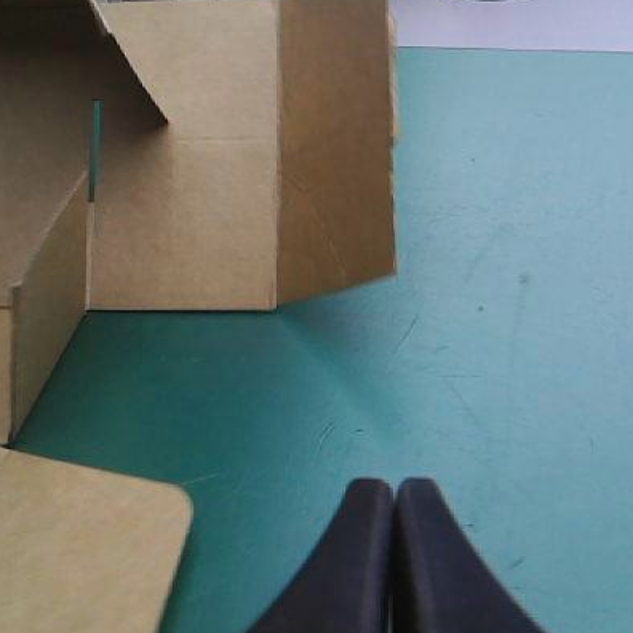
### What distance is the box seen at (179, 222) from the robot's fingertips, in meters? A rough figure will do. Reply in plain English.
Something like 0.35 metres.

